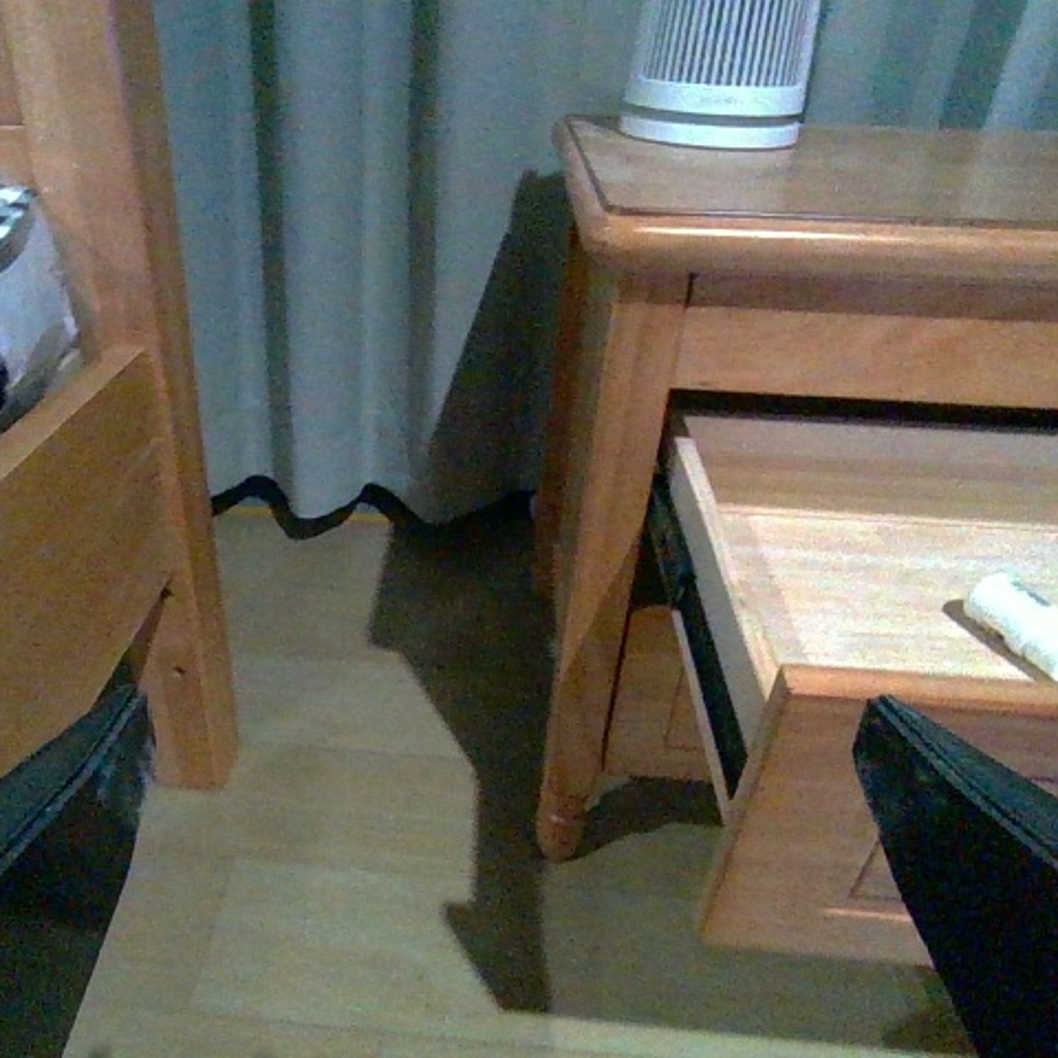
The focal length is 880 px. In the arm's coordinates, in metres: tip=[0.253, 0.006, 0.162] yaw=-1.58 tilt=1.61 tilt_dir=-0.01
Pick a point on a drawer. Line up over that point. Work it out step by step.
Drawer: pixel (821, 748)
Going straight down, the gripper lands: below the picture
Offset right in the picture ≈ 0.112 m
Offset up in the picture ≈ 0.121 m
Picture right, in the arm's axes = (cos(yaw), sin(yaw)) = (cos(-1.58), sin(-1.58)) = (-0.009, -1.000)
Picture up, in the arm's axes = (-sin(yaw), cos(yaw)) = (1.000, -0.009)
Move = offset right * picture right + offset up * picture up = 0.112 * (-0.009, -1.000) + 0.121 * (1.000, -0.009) = (0.120, -0.113) m
Target = tip + move = (0.253, 0.006) + (0.120, -0.113) = (0.373, -0.107) m
Distance to move = sqrt(0.120^2 + (-0.113)^2) = 0.165 m
Lined up before the move (within 0.02 m)? 0.165 >= 0.02, so no
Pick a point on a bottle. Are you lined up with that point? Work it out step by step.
Bottle: pixel (1034, 622)
Going straight down, the gripper lands: below the picture
Offset right in the picture ≈ 0.216 m
Offset up in the picture ≈ 0.186 m
Picture right, in the arm's axes = (cos(yaw), sin(yaw)) = (cos(-1.58), sin(-1.58)) = (-0.009, -1.000)
Picture up, in the arm's axes = (-sin(yaw), cos(yaw)) = (1.000, -0.009)
Move = offset right * picture right + offset up * picture up = 0.216 * (-0.009, -1.000) + 0.186 * (1.000, -0.009) = (0.184, -0.218) m
Target = tip + move = (0.253, 0.006) + (0.184, -0.218) = (0.437, -0.212) m
Distance to move = sqrt(0.184^2 + (-0.218)^2) = 0.285 m
Lined up (within 0.02 m)? 0.285 >= 0.02, so no
